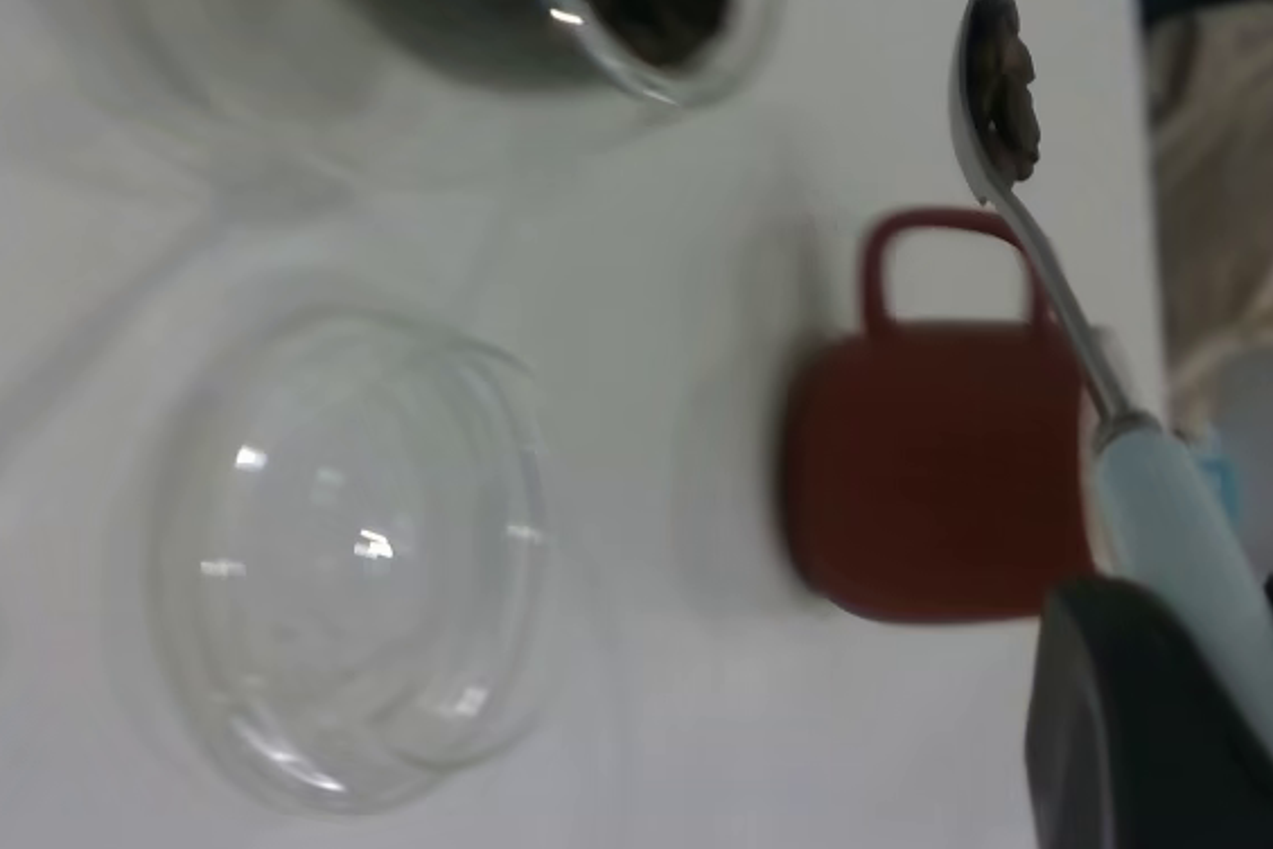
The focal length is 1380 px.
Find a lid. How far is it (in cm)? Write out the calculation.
Pixel: (355, 543)
Opposite edges: (345, 314), (357, 811)
Span in pixels = √((357 − 345)² + (811 − 314)²) = 497 px
Actual span ≈ 8.9 cm
Depth = focal length × actual span / span in pixels = 1380 × 8.9 / 497 = 24.7 cm
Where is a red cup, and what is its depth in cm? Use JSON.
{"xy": [931, 434], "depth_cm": 36.7}
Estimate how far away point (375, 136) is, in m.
0.26
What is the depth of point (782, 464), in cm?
39.7
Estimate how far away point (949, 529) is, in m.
0.36
